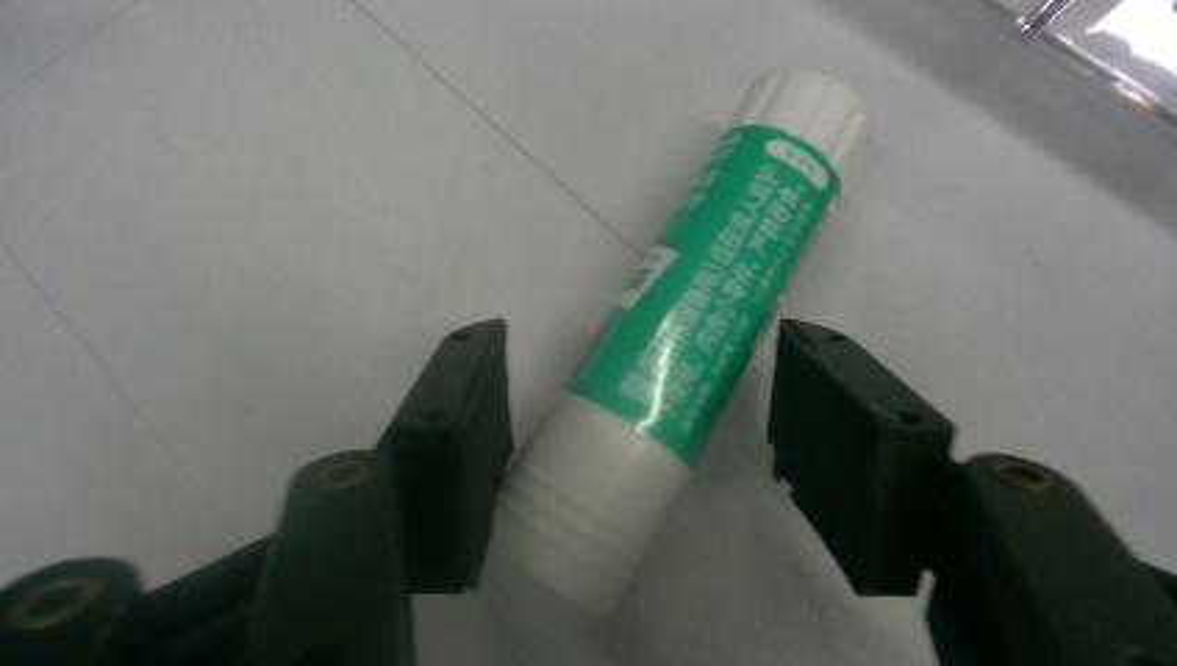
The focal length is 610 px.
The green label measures 21 mm across.
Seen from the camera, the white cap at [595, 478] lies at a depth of 87 mm.
